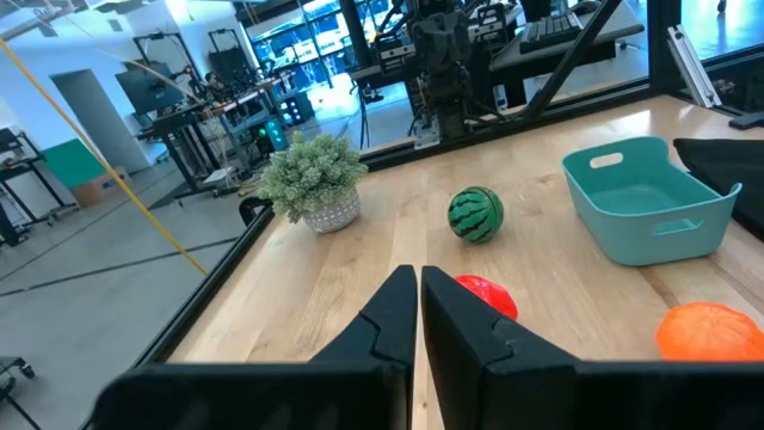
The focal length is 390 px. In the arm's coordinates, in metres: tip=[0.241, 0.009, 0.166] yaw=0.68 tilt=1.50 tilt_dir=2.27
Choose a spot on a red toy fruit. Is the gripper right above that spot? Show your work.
Red toy fruit: at (479, 282)
Where the gripper would land: below the image
Offset right in the image ~ 0.029 m
Offset up in the image ~ 0.179 m
Image right, in the arm's axes = (cos(yaw), sin(yaw)) = (cos(0.68), sin(0.68)) = (0.778, 0.629)
Image up, in the arm's axes = (-sin(yaw), cos(yaw)) = (-0.629, 0.778)
Move = offset right * image right + offset up * image up = 0.029 * (0.778, 0.629) + 0.179 * (-0.629, 0.778) = (-0.090, 0.158) m
Target = tip + move = (0.241, 0.009) + (-0.090, 0.158) = (0.151, 0.167) m
Length of the move = sqrt((-0.090)**2 + 0.158**2) = 0.182 m
Lined up (within 0.02 m)? 0.182 >= 0.02, so no
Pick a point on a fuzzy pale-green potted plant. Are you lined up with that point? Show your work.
Fuzzy pale-green potted plant: at (314, 172)
Where the gripper would land: below the image
Offset right in the image ~ -0.129 m
Offset up in the image ~ 0.404 m
Image right, in the arm's axes = (cos(yaw), sin(yaw)) = (cos(0.68), sin(0.68)) = (0.778, 0.629)
Image up, in the arm's axes = (-sin(yaw), cos(yaw)) = (-0.629, 0.778)
Move = offset right * image right + offset up * image up = -0.129 * (0.778, 0.629) + 0.404 * (-0.629, 0.778) = (-0.354, 0.233) m
Target = tip + move = (0.241, 0.009) + (-0.354, 0.233) = (-0.113, 0.242) m
Length of the move = sqrt((-0.354)**2 + 0.233**2) = 0.424 m
Lined up (within 0.02 m)? 0.424 >= 0.02, so no
